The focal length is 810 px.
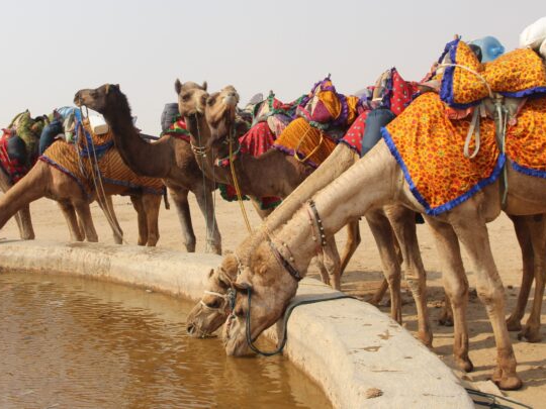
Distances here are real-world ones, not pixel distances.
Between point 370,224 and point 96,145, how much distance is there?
16.1 ft

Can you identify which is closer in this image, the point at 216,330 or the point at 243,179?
the point at 216,330

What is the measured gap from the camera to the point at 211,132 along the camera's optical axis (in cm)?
844

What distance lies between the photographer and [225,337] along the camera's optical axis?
542 centimetres

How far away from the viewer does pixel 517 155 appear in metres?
5.24

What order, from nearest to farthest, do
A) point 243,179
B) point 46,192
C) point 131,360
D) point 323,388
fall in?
1. point 323,388
2. point 131,360
3. point 243,179
4. point 46,192

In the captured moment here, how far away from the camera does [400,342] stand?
4.40 meters

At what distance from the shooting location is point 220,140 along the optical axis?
337 inches

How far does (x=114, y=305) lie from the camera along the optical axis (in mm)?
7437

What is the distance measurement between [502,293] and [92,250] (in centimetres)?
492

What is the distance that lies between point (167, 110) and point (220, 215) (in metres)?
8.46

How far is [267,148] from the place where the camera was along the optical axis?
9.30 metres

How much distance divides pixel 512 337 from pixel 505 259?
166 inches

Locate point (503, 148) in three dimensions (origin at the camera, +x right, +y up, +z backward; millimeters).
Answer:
(1473, 356, -5234)

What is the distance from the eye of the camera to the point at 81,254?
8.90 meters

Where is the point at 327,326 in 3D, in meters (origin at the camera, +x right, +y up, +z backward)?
(0.32, -0.73, -4.82)

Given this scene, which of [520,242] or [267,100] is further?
[267,100]

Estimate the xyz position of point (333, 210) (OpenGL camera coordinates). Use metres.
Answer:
(0.39, -0.04, -5.22)

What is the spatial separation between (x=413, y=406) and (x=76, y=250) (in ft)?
20.2

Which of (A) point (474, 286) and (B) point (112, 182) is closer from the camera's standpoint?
(A) point (474, 286)

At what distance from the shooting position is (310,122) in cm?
832

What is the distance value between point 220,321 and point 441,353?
6.03 feet

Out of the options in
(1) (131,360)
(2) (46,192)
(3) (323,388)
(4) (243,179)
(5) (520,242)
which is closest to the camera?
(3) (323,388)
